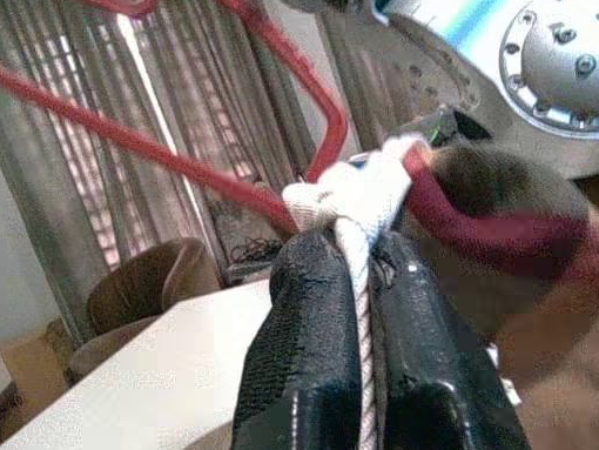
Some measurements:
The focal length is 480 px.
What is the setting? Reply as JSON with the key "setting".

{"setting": "indoor room"}

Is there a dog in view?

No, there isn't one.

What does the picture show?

A black gripper holds a knotted white cord with red cord around it, in a room with a white table, chairs, curtains and part of a metallic robot arm.

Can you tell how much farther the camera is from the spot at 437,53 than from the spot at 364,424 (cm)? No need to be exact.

about 9 cm

